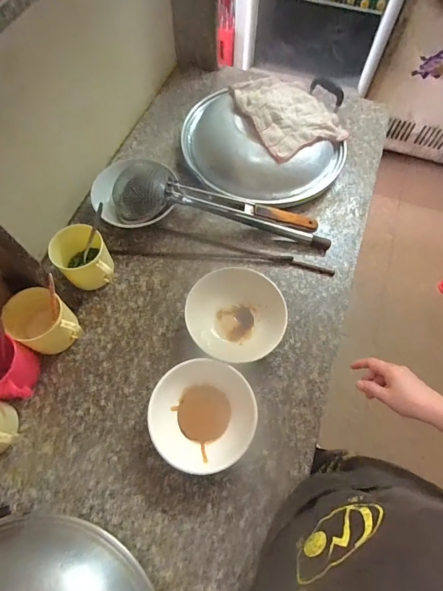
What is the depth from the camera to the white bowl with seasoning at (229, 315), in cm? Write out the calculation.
Opposite edges: (184, 315), (287, 315)
Physical span across the line of sight: about 19.9 cm
Span in the image = 287 - 184 = 103 px
Focal length: about 350 px
Depth = focal length * physical span / span in the image = 350 * 19.9 / 103 = 67.6 cm
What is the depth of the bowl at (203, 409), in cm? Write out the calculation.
Opposite edges: (202, 358), (202, 475)
Physical span across the line of sight: about 19.9 cm
Span in the image = 475 - 358 = 117 px
Depth = focal length * physical span / span in the image = 350 * 19.9 / 117 = 59.5 cm
